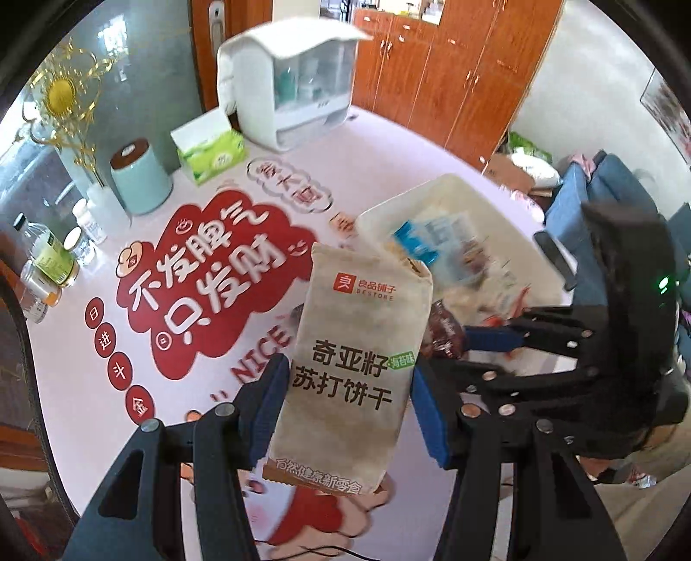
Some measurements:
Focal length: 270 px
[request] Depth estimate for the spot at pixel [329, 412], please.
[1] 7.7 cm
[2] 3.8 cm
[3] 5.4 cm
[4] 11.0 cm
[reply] [4] 11.0 cm
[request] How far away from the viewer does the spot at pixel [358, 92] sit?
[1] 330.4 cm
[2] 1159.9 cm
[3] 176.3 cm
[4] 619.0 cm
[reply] [3] 176.3 cm
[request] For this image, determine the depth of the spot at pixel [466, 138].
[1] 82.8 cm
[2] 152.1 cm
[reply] [2] 152.1 cm
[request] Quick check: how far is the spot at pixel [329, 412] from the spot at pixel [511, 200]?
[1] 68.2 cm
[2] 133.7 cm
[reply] [1] 68.2 cm
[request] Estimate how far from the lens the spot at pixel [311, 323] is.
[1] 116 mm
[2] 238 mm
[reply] [1] 116 mm
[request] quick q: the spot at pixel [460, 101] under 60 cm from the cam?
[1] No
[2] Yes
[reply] [1] No
